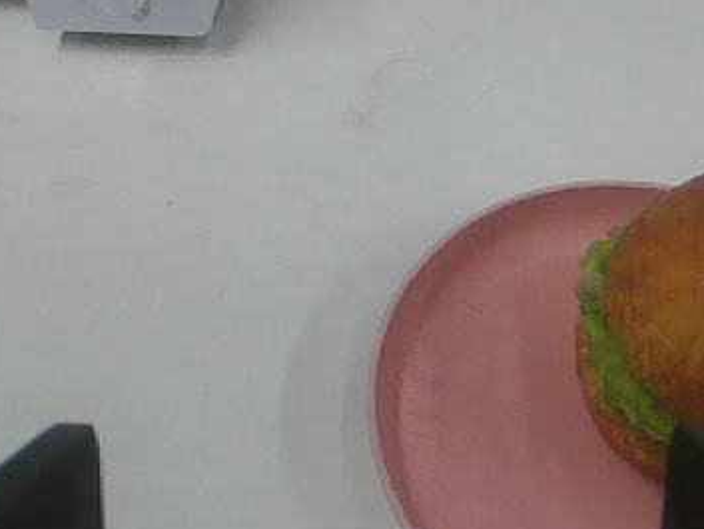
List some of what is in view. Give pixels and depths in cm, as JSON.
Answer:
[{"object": "pink plate", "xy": [489, 452], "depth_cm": 37.3}]

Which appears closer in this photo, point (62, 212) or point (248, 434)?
point (248, 434)

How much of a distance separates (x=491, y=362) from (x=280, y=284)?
3.89 inches

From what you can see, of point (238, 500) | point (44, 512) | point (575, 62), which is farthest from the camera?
point (575, 62)

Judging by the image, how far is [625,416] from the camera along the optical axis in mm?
342

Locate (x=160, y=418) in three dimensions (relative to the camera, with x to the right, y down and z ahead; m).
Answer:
(-0.075, 0.060, 0.396)

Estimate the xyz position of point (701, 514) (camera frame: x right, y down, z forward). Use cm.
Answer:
(3.8, 2.7, 11.0)

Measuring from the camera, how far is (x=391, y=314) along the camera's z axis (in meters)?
0.385

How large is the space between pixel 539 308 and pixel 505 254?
0.091 ft

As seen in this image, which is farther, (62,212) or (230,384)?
(62,212)

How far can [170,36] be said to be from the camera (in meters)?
0.541

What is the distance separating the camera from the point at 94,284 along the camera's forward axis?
1.439 feet

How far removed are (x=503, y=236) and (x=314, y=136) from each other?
11.9cm

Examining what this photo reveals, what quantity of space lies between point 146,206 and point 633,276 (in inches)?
9.24

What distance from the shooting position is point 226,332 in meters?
0.419

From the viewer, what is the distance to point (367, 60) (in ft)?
1.718

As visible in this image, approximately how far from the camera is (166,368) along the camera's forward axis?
0.410 m

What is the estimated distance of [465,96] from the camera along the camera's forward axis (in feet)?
1.653
